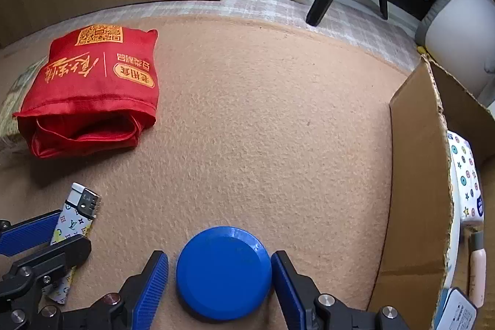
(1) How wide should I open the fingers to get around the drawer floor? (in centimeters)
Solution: I can't find the drawer floor in this picture.
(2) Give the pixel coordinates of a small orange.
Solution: I can't find the small orange in this picture.
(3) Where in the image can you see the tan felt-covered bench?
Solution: column 253, row 108
